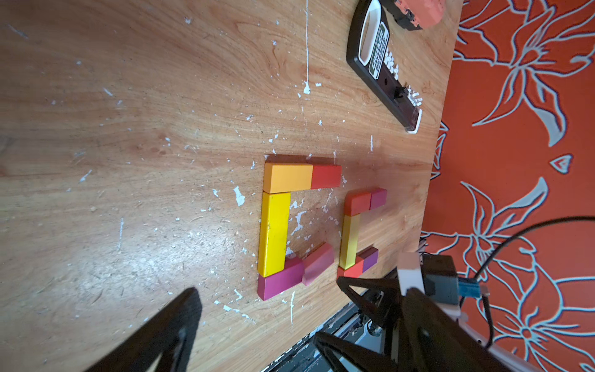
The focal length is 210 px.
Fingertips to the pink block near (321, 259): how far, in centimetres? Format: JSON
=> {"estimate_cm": 22}
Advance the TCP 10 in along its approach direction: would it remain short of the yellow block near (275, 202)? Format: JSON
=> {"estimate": false}
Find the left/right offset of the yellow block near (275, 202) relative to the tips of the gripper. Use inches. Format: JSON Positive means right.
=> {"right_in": -1}
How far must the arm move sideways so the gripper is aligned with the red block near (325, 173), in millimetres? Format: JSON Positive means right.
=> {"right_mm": 33}
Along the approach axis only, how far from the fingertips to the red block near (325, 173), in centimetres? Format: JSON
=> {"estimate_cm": 19}
